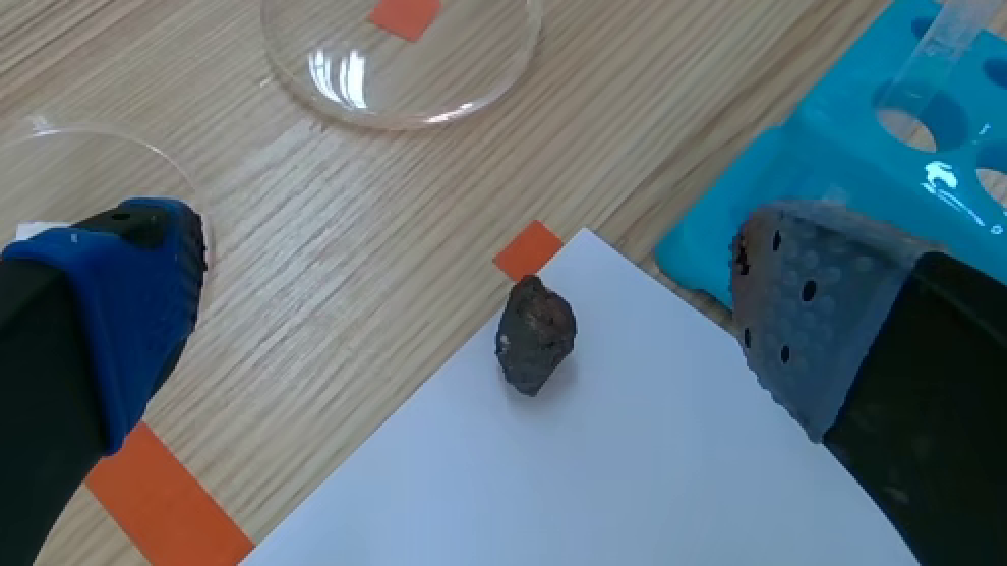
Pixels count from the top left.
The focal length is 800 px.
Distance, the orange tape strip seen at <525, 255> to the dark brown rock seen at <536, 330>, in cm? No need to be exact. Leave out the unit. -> 4
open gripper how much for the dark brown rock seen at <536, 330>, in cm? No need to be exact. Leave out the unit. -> 2
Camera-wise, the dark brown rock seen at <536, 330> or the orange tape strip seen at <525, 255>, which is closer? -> dark brown rock
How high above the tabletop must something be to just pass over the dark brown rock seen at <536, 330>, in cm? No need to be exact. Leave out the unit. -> 2
